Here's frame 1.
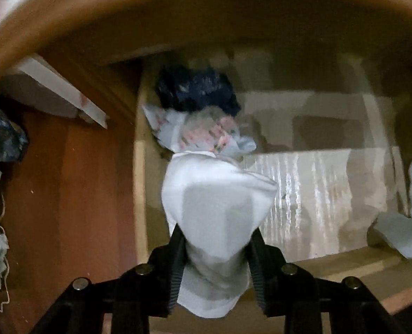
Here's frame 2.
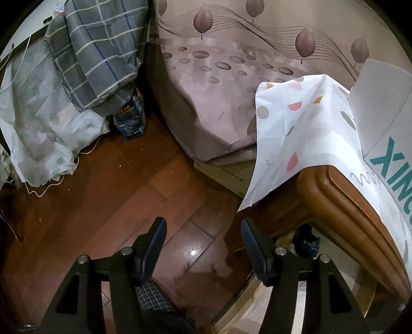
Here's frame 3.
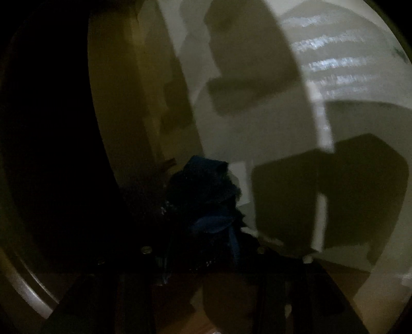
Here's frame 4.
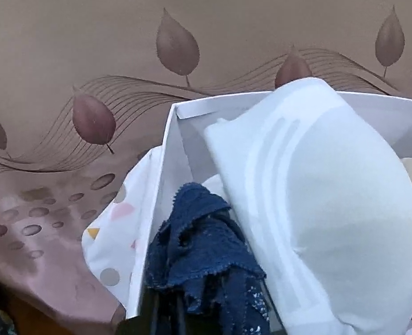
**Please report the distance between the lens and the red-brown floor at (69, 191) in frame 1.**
556 mm

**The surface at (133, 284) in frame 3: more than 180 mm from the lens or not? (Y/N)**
N

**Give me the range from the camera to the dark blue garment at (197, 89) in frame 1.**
212 mm

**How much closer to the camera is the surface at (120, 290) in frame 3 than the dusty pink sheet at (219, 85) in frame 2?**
338 mm

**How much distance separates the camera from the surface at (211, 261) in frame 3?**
99 mm

